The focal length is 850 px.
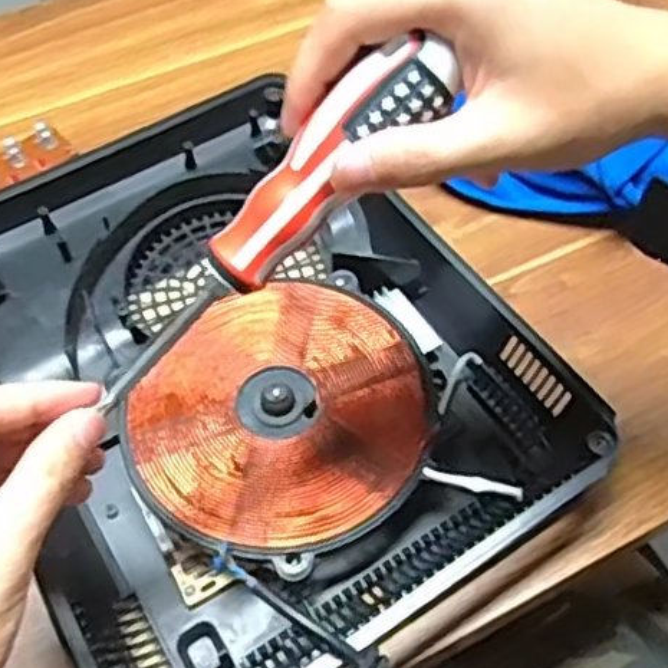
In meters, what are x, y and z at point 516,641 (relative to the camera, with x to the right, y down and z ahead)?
(0.120, 0.202, 0.575)

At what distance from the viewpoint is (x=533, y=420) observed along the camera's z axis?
46.3 centimetres

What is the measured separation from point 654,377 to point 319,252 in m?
0.215

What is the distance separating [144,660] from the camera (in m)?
0.411

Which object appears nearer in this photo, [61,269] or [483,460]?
[483,460]

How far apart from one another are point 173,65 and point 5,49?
14.7cm

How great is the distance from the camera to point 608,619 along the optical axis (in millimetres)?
580

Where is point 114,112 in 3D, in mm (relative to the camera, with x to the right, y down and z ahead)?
(-166, -167, 629)

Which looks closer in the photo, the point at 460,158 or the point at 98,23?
the point at 460,158

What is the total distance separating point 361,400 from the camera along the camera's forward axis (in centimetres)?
43.8

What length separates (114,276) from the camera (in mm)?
500

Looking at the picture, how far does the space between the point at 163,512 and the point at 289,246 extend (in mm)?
173

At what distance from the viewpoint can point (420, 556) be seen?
0.438 meters

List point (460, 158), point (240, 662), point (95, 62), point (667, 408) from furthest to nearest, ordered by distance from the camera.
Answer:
point (95, 62), point (667, 408), point (240, 662), point (460, 158)

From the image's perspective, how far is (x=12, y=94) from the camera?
65.2cm

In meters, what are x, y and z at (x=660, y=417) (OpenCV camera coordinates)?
(0.186, 0.047, 0.491)

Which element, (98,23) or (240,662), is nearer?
(240,662)

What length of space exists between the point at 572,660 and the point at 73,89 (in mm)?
548

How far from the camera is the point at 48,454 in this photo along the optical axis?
300mm

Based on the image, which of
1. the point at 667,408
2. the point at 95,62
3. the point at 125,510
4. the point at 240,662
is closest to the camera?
the point at 240,662

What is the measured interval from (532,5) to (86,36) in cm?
52.0

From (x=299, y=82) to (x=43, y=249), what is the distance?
28.9 cm

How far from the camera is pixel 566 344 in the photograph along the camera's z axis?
51.7cm
